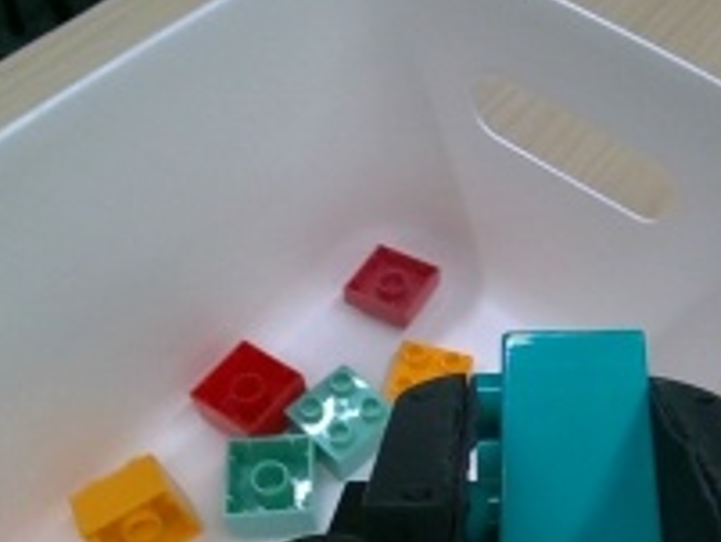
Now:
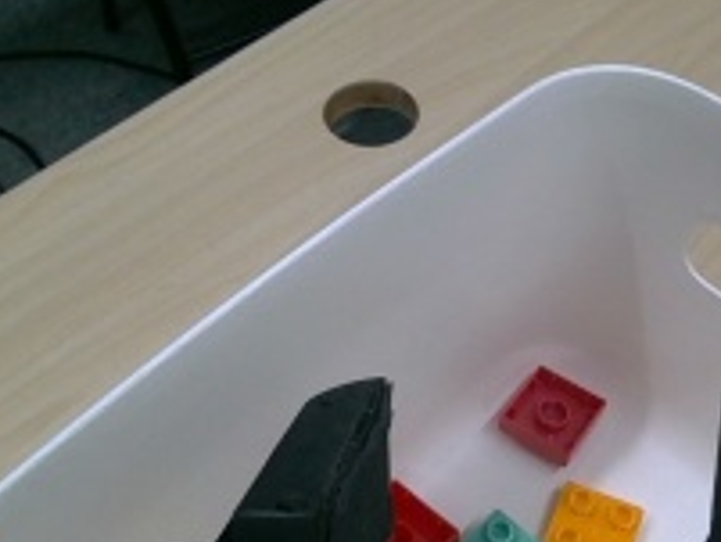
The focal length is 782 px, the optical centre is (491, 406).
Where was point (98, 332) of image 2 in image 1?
out of view
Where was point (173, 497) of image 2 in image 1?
[2, 301]
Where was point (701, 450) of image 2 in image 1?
[527, 307]
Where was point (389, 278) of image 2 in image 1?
[191, 121]
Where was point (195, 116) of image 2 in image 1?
[63, 57]
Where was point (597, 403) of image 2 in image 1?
[430, 271]
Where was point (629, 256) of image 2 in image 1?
[431, 121]
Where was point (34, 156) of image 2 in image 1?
out of view
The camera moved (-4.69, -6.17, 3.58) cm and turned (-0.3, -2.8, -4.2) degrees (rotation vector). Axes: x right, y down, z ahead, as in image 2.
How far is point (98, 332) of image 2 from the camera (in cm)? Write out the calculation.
Match in image 1: out of view, so can't triangulate
Estimated depth ≈ 33.2 cm
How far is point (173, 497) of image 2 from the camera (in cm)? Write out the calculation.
Match in image 1: (2, 301)
Lens distortion: small
Without the rotation = (2, 301) rotated by (0.3, 2.8, 4.2) degrees = (62, 267)
Disparity in y = 267 − 497 = -230 px
Pixels from centre = 267 − 406 = -139 px
Depth = (focal length × move down − pixels from centre × move ahead) / disparity = (782 × (-6.17) − (-139) × 3.58) / (-230) = (-4824.94 − (-497.62)) / (-230) = -4327.32 / (-230) = 18.8 cm
